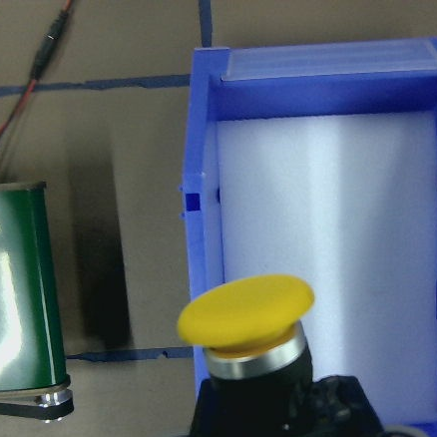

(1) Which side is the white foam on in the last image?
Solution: Right
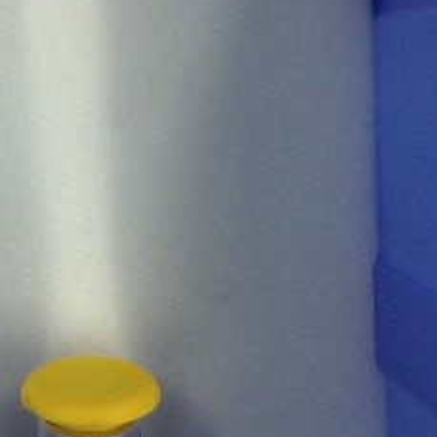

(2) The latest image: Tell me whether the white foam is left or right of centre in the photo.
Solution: Left
